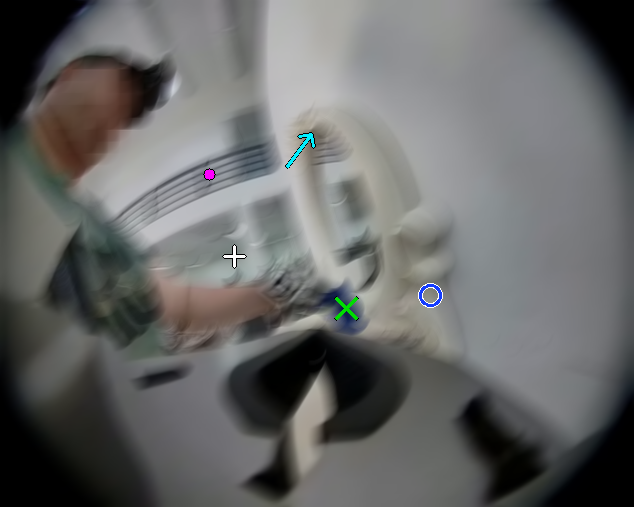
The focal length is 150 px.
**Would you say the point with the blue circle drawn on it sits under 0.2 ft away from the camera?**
nope

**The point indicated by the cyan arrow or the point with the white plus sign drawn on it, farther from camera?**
the point with the white plus sign drawn on it

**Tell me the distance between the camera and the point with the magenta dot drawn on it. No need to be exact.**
9 ft

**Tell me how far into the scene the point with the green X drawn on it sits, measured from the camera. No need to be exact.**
1 ft

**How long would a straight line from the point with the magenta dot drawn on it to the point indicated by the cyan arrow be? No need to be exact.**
12 ft

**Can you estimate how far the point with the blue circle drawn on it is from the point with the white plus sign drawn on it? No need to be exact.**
17 ft

